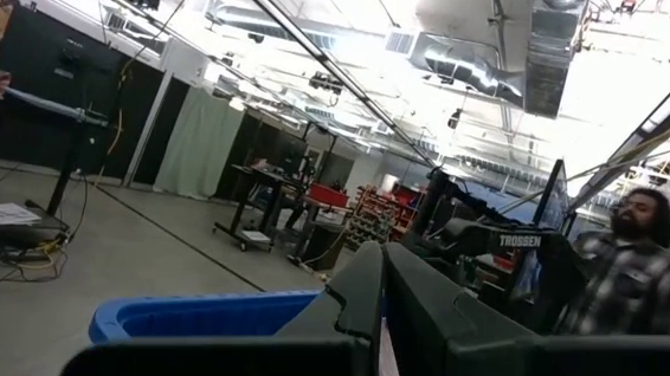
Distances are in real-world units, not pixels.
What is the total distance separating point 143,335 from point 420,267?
0.377m

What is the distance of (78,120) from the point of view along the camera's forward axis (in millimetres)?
3011

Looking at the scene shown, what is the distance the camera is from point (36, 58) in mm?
2831

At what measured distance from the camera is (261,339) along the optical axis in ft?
0.116

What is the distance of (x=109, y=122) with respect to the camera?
3.277 meters

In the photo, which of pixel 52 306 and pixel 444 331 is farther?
pixel 52 306

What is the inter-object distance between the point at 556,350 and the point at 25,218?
3.948 meters

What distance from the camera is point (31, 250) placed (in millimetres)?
2986

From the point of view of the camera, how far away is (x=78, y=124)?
9.978ft

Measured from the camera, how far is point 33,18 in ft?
9.070

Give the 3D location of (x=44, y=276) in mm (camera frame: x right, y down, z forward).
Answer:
(-1996, 607, 2670)

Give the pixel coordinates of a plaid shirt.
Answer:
[635,270]

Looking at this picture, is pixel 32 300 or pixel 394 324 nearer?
pixel 394 324

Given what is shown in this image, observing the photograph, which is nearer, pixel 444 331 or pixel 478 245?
pixel 444 331

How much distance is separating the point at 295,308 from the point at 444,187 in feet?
2.467

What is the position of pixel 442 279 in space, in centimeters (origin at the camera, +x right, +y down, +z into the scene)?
(2.2, 1.9, 7.9)

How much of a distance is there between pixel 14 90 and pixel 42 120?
24.9 centimetres

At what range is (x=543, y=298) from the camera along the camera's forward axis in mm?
736
